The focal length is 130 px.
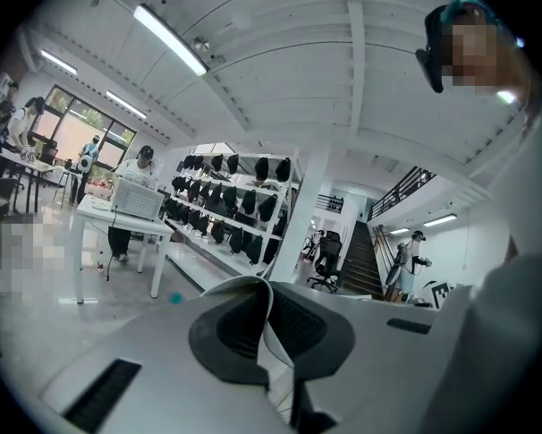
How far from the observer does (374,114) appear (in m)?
1.301

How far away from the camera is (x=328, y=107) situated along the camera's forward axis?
60.85 inches

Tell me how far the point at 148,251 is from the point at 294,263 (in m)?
2.468

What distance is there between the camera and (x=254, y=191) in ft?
4.592

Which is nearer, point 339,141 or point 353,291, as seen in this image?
point 339,141

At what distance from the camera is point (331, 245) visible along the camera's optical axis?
2.387 m

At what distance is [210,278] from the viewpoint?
65.76 inches

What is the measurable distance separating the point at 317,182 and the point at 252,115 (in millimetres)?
1765

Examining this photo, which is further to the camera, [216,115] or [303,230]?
[216,115]

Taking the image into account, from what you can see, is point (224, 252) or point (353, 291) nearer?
point (224, 252)

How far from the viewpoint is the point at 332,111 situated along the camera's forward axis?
1583 millimetres

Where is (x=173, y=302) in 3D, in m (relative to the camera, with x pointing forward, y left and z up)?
(1.091, 1.029, -0.902)

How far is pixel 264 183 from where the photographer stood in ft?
5.578

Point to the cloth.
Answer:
(272, 351)

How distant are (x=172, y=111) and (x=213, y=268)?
12.384ft

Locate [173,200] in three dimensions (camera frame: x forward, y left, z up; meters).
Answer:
(1.983, 1.659, 0.279)

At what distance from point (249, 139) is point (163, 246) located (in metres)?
2.453

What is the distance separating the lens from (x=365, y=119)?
1.452 meters
